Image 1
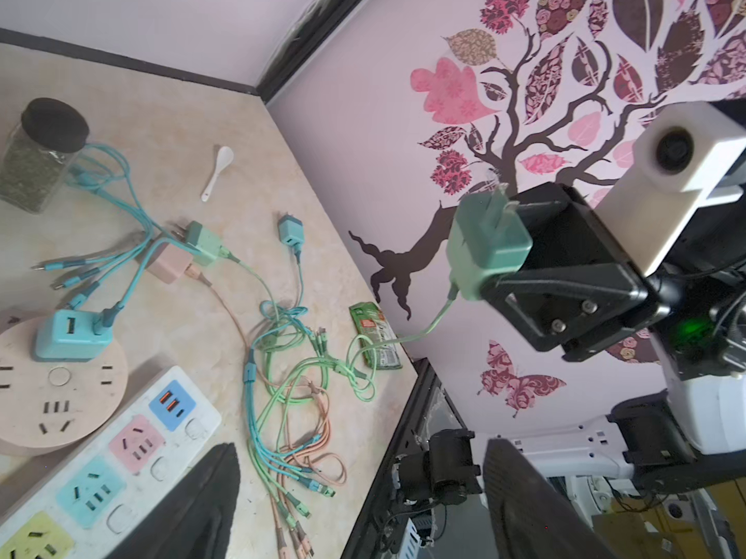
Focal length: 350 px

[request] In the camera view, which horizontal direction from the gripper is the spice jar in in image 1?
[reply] Left.
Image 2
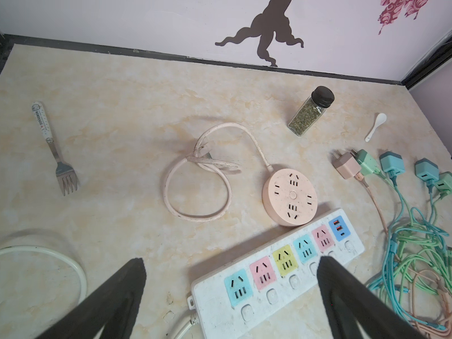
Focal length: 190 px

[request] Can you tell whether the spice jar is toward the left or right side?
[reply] Right.
